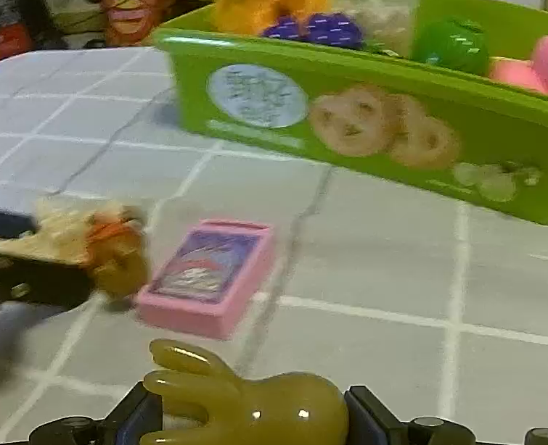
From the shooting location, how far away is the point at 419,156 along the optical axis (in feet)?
0.860

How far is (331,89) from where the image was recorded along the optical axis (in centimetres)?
26.6

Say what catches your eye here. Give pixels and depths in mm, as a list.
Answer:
- octopus [257, 426]: 126 mm

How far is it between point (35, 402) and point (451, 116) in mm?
214

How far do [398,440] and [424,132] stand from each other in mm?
180

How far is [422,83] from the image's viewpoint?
23.2 cm

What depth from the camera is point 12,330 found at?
0.204 m

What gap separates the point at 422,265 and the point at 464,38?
0.115 meters

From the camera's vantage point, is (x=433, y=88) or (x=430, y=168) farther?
(x=430, y=168)

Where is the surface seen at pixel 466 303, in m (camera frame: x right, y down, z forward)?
(0.076, 0.031, 0.204)

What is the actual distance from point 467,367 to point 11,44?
1319mm

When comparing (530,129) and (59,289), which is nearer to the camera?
(59,289)

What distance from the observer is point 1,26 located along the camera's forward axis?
113.7cm

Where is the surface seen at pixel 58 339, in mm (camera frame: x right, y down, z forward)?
(-85, 45, 198)

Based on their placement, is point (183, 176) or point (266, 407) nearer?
point (266, 407)

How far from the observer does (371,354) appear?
0.610 ft

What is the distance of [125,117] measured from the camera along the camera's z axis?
36.1 cm

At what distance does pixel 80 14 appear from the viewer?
1.564 m
